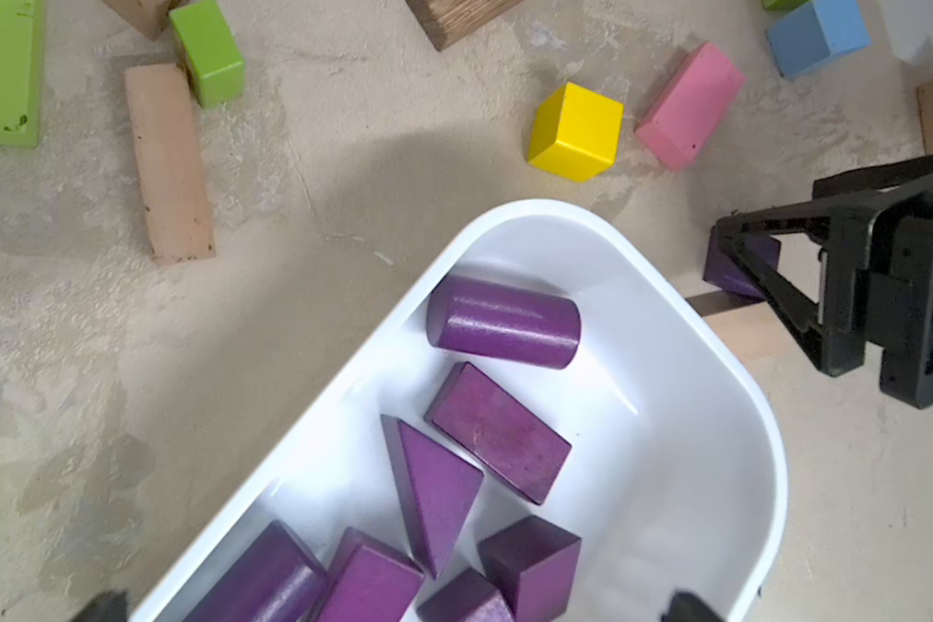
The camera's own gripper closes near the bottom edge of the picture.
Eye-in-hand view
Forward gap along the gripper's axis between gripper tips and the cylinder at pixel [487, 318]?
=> 15.0 centimeters
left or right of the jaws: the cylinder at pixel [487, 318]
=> right
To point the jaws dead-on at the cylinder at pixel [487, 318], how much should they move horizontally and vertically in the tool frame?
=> 3.5 centimeters right / 4.0 centimeters down
